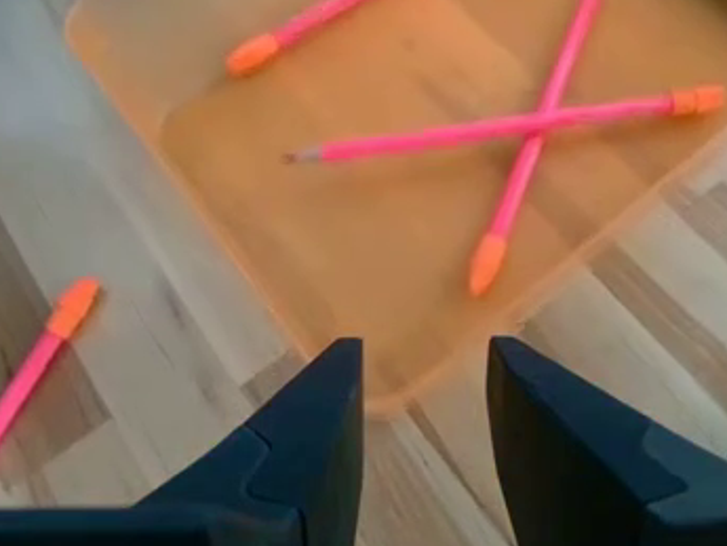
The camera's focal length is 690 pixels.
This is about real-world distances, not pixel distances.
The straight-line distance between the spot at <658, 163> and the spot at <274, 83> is 170 millimeters.
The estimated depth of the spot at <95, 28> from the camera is 326 millimeters.
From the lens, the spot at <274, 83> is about 306 millimeters away.
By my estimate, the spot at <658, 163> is 281 millimeters from the camera.
